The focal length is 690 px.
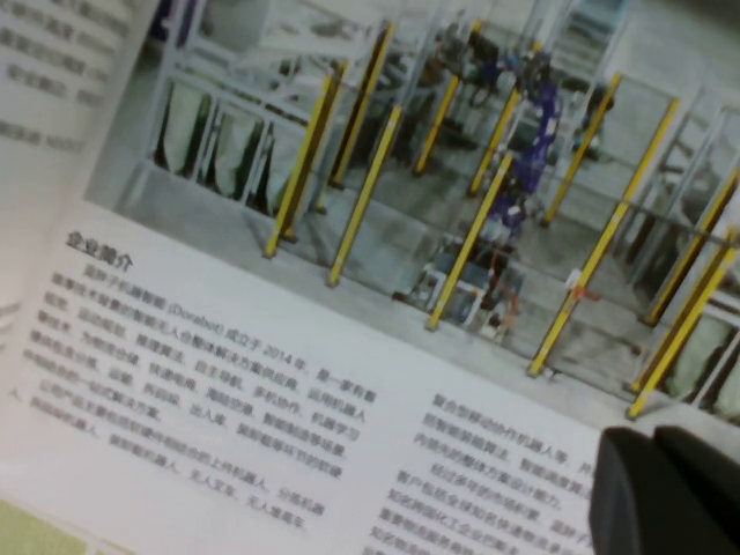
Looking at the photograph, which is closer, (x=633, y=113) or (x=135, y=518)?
(x=633, y=113)

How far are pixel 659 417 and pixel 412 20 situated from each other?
10.8cm

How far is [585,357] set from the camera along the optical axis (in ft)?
0.531

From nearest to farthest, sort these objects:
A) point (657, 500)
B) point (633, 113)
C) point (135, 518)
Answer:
point (657, 500) < point (633, 113) < point (135, 518)

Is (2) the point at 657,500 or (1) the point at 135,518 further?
(1) the point at 135,518

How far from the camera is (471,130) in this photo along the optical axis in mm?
160

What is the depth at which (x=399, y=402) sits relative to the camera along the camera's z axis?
0.167 meters

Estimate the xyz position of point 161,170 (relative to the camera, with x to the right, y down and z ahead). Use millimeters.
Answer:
(-49, -30, 168)

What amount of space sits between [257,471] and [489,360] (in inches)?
2.50

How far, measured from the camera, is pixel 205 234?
16.8 centimetres

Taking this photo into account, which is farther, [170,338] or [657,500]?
[170,338]

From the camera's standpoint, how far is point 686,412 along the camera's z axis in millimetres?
161

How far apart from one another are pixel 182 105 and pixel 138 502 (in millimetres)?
99

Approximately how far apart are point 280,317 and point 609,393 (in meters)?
0.080

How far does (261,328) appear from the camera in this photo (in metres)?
0.169

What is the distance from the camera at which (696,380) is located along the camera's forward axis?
0.160 metres

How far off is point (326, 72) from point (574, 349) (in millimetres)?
86

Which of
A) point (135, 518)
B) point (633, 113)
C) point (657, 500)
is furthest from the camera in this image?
point (135, 518)

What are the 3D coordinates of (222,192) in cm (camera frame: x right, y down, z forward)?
(-3.4, -2.5, 16.7)

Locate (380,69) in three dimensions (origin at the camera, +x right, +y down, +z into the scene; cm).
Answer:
(0.4, -5.2, 16.1)

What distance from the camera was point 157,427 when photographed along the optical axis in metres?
0.174

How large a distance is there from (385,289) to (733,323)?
0.079m

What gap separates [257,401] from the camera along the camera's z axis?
17.1 cm
